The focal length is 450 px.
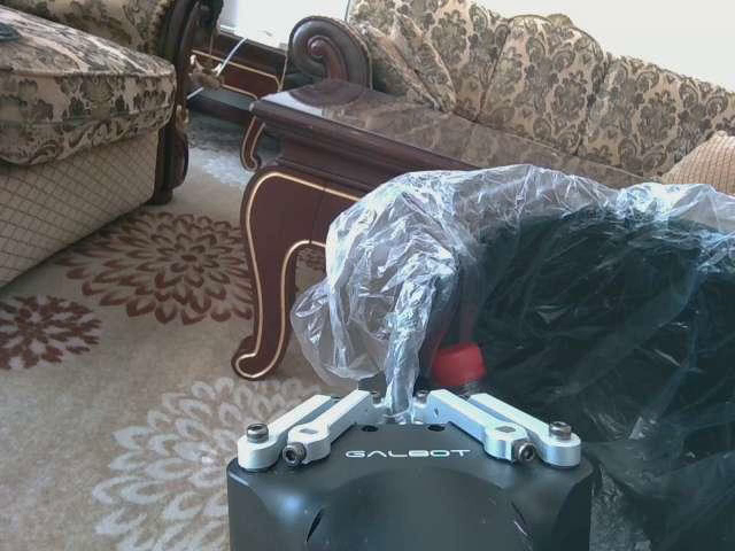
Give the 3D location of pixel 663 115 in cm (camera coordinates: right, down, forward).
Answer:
(139.8, -79.2, 213.8)

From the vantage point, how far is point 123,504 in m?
0.59

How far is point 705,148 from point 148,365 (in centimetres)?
244.2

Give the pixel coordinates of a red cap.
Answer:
(459, 365)

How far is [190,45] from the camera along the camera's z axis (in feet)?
3.89

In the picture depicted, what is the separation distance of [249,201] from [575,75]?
6.675 feet

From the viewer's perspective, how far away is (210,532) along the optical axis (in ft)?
1.95

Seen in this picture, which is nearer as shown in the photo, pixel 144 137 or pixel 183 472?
pixel 183 472

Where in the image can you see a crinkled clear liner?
(397, 264)

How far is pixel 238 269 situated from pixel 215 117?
162.3cm

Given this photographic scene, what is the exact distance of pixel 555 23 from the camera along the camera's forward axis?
2.12 m

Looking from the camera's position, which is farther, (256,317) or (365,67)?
(365,67)

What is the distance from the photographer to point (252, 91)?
1762 mm

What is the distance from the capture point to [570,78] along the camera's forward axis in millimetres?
2133

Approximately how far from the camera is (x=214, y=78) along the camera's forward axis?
142.0 centimetres

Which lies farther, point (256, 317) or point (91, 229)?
point (91, 229)

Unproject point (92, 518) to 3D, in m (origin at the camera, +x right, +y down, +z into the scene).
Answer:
(-0.352, 0.301, 0.566)

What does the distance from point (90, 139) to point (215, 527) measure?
2.327 ft

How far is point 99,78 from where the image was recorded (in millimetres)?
797
